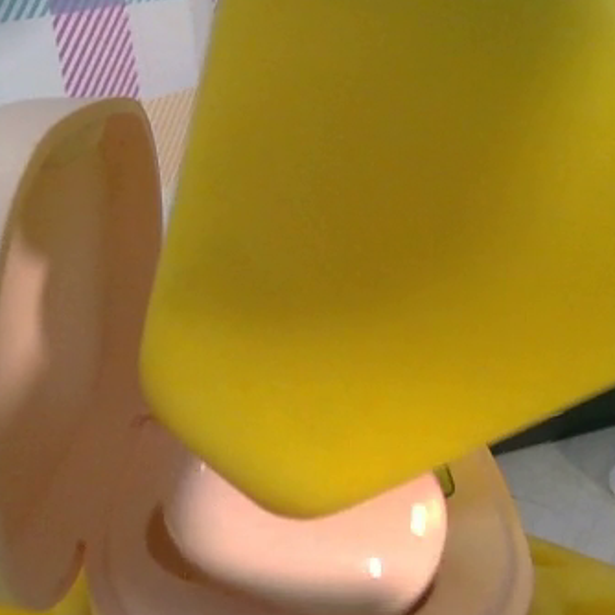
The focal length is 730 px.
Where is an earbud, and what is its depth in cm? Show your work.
Position in the image: (358, 568)
Edge pixels: (172, 536), (440, 553)
Size in the image = √((440 − 172)² + (553 − 536)²) = 269 px
True size ≈ 2.3 cm
Distance = focal length × true size / size in the image = 730 × 2.3 / 269 = 6.2 cm
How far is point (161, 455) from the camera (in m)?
0.074
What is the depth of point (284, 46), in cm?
3.1
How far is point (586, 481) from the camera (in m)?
0.418
